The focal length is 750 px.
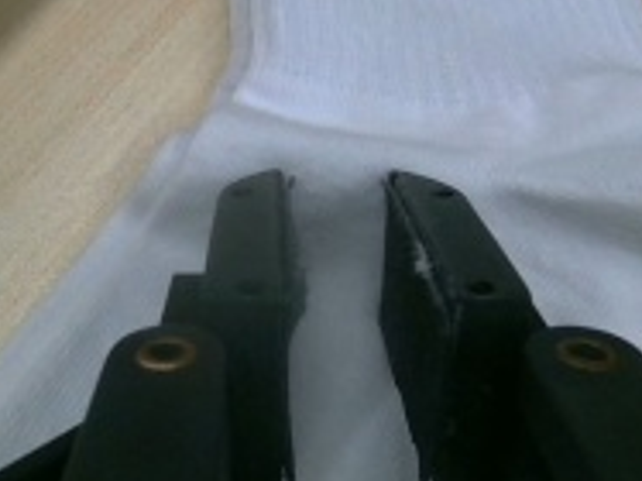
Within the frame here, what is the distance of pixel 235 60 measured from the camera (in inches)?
4.57

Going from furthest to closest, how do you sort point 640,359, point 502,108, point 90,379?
1. point 502,108
2. point 90,379
3. point 640,359

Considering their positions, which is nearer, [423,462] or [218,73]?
[423,462]

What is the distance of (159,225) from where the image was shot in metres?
0.100

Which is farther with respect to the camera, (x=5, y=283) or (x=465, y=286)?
(x=5, y=283)

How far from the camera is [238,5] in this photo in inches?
4.89

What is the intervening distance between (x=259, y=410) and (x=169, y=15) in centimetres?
8.3

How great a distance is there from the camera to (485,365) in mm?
76

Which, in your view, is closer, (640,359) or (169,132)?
(640,359)

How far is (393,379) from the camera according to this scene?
9.6 centimetres

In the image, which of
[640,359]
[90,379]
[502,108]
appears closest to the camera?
[640,359]

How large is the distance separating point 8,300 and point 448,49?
7.9 centimetres

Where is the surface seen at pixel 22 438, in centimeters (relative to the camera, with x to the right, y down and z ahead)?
(-3.6, 2.4, 9.0)

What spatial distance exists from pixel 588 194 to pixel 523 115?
0.018 meters

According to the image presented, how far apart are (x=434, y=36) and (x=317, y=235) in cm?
4.3

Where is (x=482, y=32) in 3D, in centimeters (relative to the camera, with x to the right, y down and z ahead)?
(2.7, -3.5, 12.5)

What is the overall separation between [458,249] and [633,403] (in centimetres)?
2.4

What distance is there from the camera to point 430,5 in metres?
0.125

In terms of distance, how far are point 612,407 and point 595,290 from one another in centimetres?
4.3

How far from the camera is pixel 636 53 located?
0.433ft

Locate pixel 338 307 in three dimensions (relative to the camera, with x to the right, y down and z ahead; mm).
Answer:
(2, 9, 99)

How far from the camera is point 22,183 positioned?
0.375 feet

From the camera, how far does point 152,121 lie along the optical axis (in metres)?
0.123
